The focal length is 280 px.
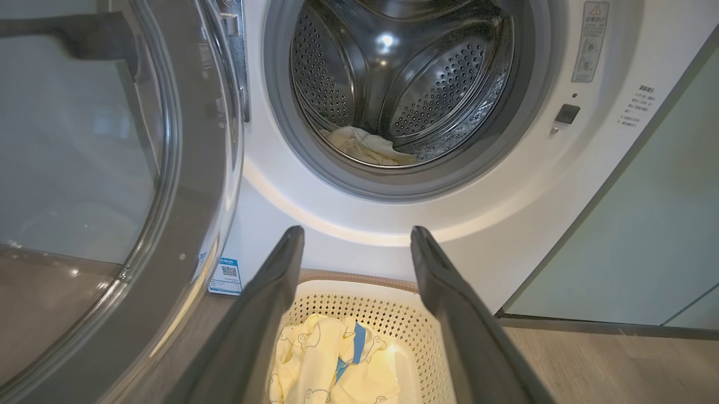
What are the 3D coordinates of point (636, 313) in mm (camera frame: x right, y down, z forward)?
(603, 257, 564)

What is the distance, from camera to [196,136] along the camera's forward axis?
0.20 m

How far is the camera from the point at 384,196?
41.7 centimetres

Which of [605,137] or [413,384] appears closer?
[605,137]

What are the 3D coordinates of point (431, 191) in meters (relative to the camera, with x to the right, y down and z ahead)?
(0.108, -0.007, 0.408)

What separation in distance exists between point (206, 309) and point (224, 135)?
503 mm

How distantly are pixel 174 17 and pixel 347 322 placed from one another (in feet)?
1.60

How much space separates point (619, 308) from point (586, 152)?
44.1cm

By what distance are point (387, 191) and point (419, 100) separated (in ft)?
1.14

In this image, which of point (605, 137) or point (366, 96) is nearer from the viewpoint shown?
point (605, 137)

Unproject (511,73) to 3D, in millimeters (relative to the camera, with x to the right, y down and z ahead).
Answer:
(207, -166, 365)

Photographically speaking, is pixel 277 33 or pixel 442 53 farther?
pixel 442 53

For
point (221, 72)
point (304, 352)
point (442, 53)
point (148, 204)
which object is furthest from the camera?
point (442, 53)

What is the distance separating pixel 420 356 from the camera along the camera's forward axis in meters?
0.50

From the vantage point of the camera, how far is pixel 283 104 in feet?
1.11

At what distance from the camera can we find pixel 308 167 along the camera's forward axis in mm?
392

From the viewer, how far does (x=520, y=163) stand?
0.38 metres

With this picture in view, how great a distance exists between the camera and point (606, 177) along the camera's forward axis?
361 millimetres

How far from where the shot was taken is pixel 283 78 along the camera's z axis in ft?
1.05

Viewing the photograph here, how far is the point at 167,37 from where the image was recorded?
0.16 meters

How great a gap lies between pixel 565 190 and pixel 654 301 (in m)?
0.43

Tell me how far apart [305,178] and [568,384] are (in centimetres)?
67.1

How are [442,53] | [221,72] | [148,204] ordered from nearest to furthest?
1. [221,72]
2. [148,204]
3. [442,53]
